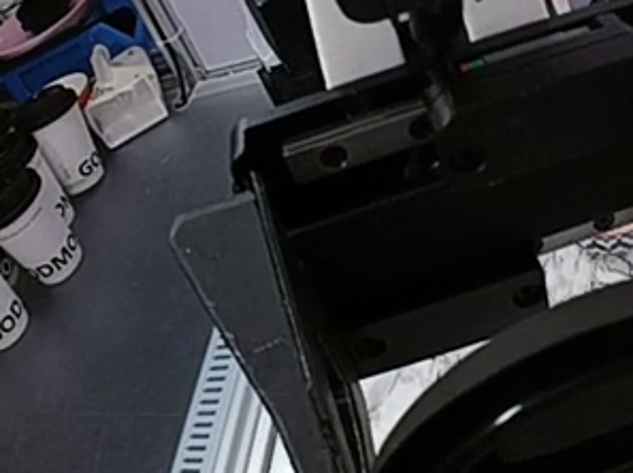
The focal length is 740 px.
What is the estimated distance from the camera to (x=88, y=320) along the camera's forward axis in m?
0.722

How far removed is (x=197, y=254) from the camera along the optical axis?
0.136m

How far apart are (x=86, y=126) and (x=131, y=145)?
70 mm

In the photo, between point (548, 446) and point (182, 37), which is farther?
point (182, 37)

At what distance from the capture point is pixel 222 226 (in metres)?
0.137

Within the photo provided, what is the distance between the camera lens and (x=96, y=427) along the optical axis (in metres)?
0.618

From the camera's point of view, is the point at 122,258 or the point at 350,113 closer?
the point at 350,113

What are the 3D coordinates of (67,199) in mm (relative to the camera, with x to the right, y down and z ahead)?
(-303, -41, 860)

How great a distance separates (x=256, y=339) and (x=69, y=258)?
70.8 centimetres

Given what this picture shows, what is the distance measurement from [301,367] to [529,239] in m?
0.072

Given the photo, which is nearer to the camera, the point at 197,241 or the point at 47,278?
the point at 197,241

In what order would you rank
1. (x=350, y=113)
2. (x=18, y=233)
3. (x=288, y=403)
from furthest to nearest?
(x=18, y=233), (x=350, y=113), (x=288, y=403)

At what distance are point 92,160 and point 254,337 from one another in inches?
31.95

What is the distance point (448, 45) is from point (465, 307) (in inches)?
2.39

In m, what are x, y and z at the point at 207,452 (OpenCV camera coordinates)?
(-0.086, 0.169, 0.556)

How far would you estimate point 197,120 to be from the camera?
0.910 m

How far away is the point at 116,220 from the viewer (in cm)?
82.3

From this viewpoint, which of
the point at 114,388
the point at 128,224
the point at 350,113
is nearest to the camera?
the point at 350,113

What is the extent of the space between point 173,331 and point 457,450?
0.604 meters

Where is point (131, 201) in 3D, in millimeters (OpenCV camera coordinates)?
(-217, -39, 842)

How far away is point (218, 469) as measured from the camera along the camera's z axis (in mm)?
540

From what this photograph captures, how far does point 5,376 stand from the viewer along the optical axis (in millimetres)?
710

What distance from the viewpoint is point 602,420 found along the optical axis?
8.7 centimetres
